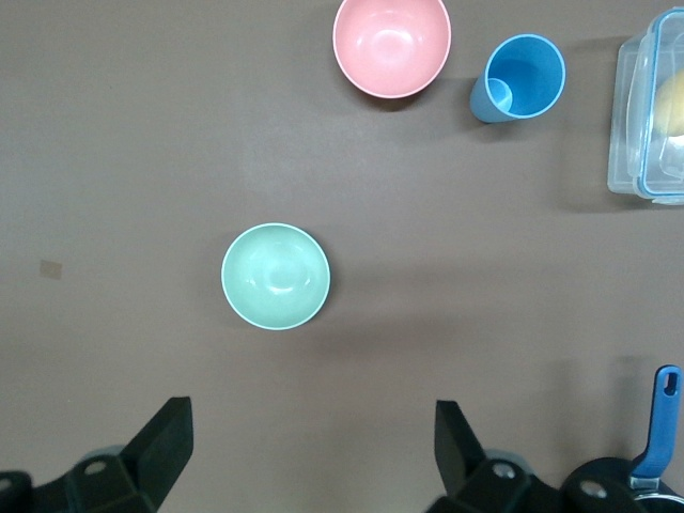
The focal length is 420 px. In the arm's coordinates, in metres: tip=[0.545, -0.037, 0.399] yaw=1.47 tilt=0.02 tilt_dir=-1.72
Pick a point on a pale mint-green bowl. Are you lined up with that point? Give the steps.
Pale mint-green bowl: at (276, 276)
Going straight down, the gripper lands at: (340, 268)
Error right in the image: about -0.086 m
Error up in the image: about -0.009 m
Image right, in the arm's axes = (cos(yaw), sin(yaw)) = (cos(1.47), sin(1.47)) = (0.101, 0.995)
Image up, in the arm's axes = (-sin(yaw), cos(yaw)) = (-0.995, 0.101)
Move = error right * image right + error up * image up = -0.086 * (0.101, 0.995) + (-0.009) * (-0.995, 0.101) = (0.000, -0.086) m
Target = tip + move = (0.545, -0.037) + (0.000, -0.086) = (0.545, -0.123) m
Length of the move = sqrt(0.000^2 + (-0.086)^2) = 0.086 m
Lined up (within 0.02 m)? 0.086 >= 0.02, so no
